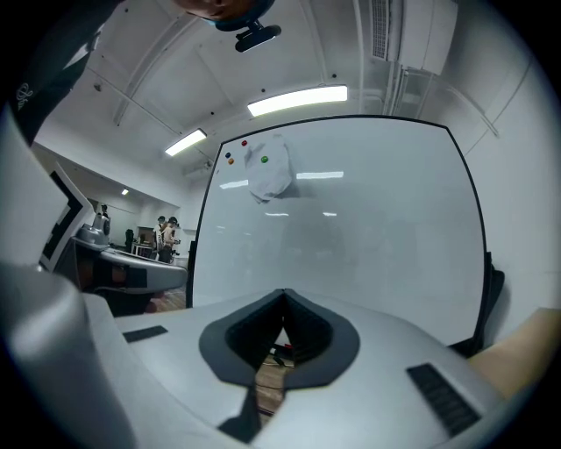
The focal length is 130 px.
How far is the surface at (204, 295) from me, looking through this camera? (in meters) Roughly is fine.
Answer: 0.49
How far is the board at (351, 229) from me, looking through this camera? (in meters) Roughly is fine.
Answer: 0.37
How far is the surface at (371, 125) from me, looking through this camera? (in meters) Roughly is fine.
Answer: 0.41
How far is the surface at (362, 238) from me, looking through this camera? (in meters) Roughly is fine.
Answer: 0.35
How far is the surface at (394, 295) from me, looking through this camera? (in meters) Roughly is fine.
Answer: 0.28
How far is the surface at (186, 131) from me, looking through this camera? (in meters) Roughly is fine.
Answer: 2.16
